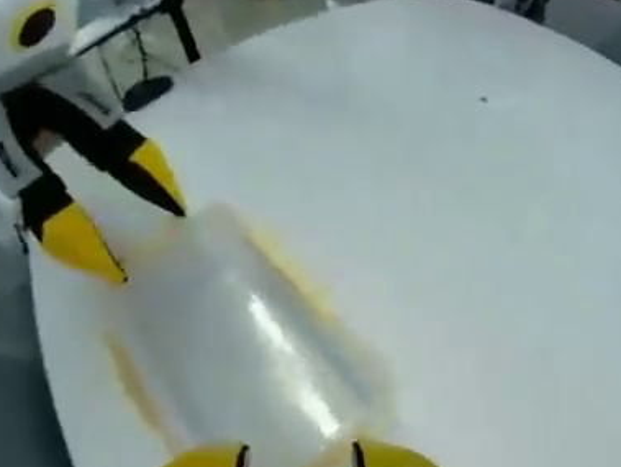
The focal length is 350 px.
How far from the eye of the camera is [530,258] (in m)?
0.251

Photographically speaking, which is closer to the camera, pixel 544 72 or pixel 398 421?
pixel 398 421

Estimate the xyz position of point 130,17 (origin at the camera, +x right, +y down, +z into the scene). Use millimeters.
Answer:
(-345, -446, 525)

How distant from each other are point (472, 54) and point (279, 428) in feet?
2.032

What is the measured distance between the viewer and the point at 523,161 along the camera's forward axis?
323 mm

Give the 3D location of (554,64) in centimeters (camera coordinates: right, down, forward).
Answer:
(46.8, -34.5, 49.1)

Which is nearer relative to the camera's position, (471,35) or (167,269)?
(167,269)

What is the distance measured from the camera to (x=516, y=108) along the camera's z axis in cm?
38.9

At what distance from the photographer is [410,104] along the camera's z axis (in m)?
0.406

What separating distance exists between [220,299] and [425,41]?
0.571 m

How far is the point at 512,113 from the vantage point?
0.381m

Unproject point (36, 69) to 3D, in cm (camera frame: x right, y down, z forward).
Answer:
(-14.9, -9.9, 13.3)

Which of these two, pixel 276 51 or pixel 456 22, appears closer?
pixel 276 51

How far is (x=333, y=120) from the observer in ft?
1.307

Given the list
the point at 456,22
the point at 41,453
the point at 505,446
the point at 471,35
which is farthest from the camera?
the point at 456,22

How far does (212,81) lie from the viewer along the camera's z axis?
1.751 ft

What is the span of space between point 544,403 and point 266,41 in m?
0.719

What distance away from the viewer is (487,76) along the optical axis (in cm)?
45.0

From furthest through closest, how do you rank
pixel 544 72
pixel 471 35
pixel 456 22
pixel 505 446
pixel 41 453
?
pixel 456 22 > pixel 471 35 > pixel 544 72 > pixel 41 453 > pixel 505 446

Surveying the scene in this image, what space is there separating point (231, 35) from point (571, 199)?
11.150 ft

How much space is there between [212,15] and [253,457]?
15.159 ft

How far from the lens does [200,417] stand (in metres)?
0.209
